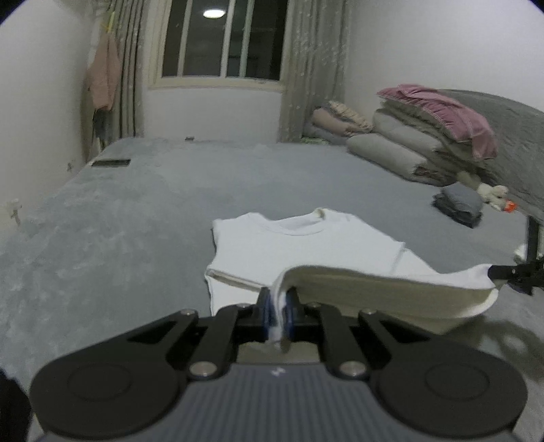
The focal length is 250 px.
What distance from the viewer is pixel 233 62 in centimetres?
214.6

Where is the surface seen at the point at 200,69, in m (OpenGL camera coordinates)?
(-0.797, 1.684, -2.075)

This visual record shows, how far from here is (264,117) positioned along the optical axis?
2432 millimetres

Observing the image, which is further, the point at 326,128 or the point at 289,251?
the point at 326,128

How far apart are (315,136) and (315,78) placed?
650 millimetres

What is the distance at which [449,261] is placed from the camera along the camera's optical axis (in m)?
0.446

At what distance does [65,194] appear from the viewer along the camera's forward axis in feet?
1.248

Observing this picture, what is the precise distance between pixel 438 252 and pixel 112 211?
2.133ft

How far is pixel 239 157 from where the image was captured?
2.776 feet

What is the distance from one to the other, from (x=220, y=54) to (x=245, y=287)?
105.22 inches

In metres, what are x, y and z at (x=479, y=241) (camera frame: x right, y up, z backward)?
(0.622, -0.017, -0.609)

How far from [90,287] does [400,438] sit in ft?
0.983

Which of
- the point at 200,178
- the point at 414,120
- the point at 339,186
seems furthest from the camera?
the point at 414,120

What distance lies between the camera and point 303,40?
2001mm

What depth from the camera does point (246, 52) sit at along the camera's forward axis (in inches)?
84.24

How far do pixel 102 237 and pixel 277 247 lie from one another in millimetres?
261

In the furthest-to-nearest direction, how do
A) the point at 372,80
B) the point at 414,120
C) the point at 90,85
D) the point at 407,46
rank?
the point at 372,80, the point at 407,46, the point at 90,85, the point at 414,120

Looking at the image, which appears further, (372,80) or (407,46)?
(372,80)

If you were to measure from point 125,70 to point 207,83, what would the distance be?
2.722 ft

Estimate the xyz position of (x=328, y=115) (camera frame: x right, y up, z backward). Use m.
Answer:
(0.477, 1.152, -2.200)

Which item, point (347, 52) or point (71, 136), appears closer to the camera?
point (71, 136)

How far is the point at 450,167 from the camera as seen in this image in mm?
1040

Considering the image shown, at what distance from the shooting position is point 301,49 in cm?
205.1
